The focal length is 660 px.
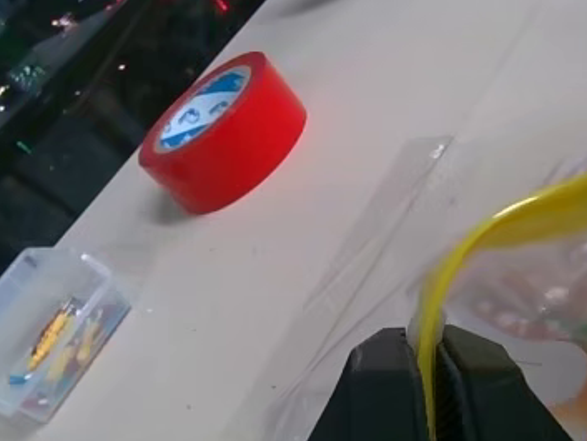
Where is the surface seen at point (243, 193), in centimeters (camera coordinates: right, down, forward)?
(-3.1, -1.6, 42.7)

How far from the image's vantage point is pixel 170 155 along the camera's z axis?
1.408ft

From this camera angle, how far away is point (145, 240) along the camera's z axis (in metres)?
0.478

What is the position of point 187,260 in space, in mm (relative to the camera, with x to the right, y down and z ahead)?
(-65, 25, 413)

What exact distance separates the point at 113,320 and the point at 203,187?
10.0 cm

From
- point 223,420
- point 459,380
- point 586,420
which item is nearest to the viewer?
point 459,380

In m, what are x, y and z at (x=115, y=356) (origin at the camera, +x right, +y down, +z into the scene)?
(-0.102, 0.079, 0.382)

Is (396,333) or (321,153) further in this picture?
(321,153)

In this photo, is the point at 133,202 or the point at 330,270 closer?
the point at 330,270

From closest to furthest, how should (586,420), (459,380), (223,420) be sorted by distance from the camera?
1. (459,380)
2. (586,420)
3. (223,420)

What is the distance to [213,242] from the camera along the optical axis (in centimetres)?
40.8

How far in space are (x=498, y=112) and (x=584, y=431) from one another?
182 mm

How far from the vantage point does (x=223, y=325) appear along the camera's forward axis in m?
0.329

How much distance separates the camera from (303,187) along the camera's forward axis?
15.05 inches

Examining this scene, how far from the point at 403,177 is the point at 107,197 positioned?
364mm

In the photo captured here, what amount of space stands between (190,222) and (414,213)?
20.2cm

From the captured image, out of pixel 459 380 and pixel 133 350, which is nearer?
pixel 459 380

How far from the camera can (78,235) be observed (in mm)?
578

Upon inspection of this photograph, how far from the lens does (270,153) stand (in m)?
0.423

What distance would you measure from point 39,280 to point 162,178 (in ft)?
0.393

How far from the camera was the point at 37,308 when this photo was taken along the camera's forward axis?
47.4 cm

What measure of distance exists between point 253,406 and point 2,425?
0.222 m

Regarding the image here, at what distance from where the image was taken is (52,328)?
44.2 centimetres
